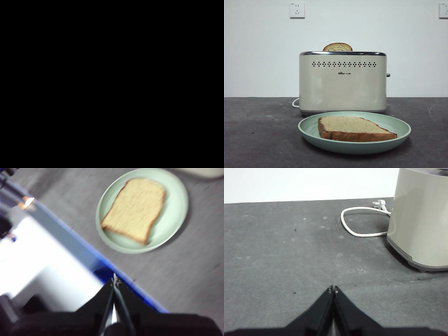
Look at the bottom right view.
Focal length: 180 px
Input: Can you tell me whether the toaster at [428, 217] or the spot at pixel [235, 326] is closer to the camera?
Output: the spot at pixel [235, 326]
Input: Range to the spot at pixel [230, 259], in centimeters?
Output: 37.9 centimeters
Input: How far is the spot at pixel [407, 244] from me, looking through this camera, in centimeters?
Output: 34.8 centimeters
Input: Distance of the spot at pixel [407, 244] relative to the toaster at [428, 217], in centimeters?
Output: 6.6 centimeters
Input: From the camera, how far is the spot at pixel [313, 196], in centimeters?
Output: 74.8 centimeters
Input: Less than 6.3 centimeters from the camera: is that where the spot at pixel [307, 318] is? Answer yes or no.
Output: no
